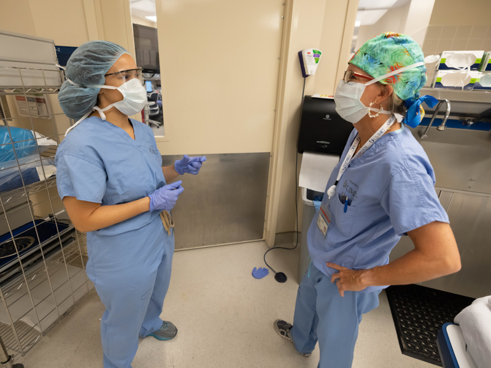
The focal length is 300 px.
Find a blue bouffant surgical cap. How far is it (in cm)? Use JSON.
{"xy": [86, 75], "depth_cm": 96.8}
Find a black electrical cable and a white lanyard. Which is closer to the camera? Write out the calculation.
Black electrical cable: at (282, 275), depth ≈ 183.2 cm
White lanyard: at (360, 152), depth ≈ 96.7 cm
Comparison: 96.7 < 183.2
Closer: white lanyard
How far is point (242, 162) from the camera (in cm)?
192.8
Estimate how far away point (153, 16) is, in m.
1.505
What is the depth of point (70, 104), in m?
0.995
